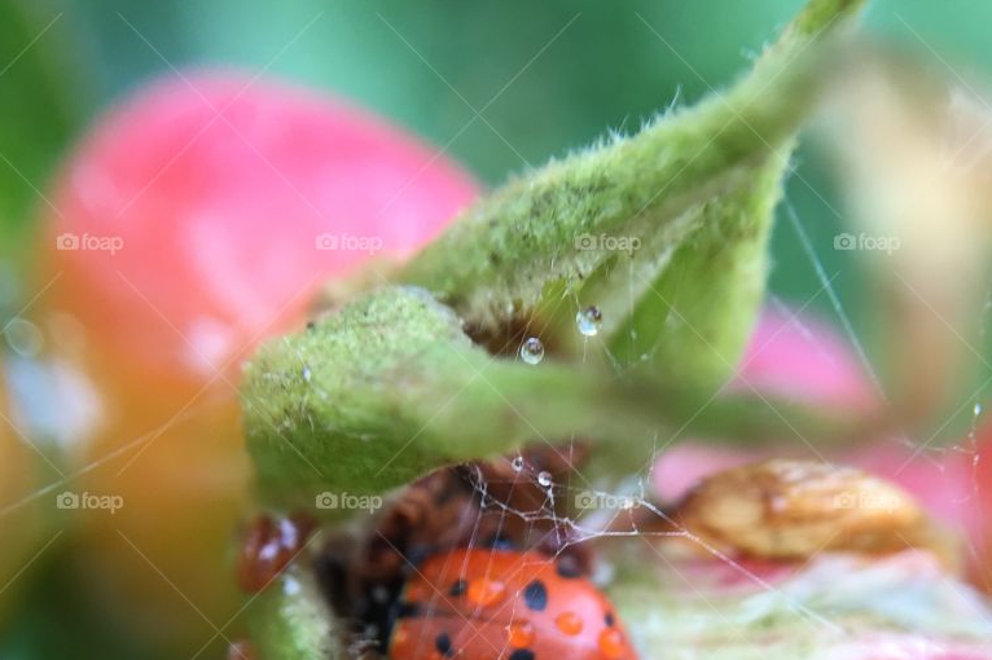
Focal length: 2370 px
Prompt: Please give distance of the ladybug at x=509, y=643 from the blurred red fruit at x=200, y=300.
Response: 14 millimetres

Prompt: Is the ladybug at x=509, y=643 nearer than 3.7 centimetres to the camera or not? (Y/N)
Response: N

